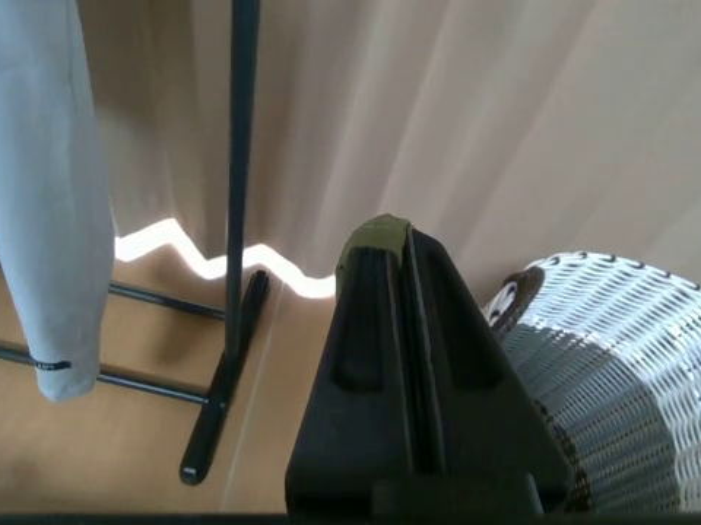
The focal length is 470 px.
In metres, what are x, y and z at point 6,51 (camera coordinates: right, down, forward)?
(-0.185, -0.114, 0.258)

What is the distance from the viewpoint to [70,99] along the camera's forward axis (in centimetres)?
30.9

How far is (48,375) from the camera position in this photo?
0.474m

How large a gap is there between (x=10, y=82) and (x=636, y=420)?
73.0cm

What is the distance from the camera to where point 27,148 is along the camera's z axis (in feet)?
0.985

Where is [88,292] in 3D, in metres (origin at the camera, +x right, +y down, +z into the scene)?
(-0.237, 0.027, 0.434)

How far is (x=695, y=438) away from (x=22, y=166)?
687 millimetres

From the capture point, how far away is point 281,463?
0.739 meters

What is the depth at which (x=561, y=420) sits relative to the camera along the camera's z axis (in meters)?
0.732

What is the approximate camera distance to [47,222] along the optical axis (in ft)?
1.136

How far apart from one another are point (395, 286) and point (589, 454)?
0.728 meters

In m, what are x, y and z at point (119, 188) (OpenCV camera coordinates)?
(-0.408, -0.130, 0.847)

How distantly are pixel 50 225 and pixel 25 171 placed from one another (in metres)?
0.051

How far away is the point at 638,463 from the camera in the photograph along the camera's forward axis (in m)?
0.581

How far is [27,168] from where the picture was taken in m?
0.309

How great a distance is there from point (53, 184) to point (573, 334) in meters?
0.638

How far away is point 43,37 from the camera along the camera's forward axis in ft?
0.879

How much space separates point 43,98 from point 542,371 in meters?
0.701
